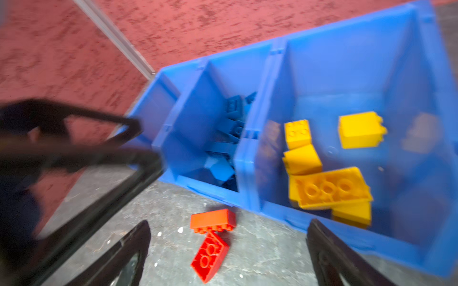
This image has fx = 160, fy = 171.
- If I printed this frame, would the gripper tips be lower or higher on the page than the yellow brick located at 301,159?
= lower
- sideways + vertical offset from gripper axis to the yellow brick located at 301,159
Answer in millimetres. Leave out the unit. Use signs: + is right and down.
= (+101, +32)
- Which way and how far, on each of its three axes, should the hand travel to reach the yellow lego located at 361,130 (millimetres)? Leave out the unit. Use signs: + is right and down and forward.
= (+172, -6, +128)
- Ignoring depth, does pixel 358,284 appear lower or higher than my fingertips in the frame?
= lower
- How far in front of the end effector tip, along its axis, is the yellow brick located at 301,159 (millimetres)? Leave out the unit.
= 123
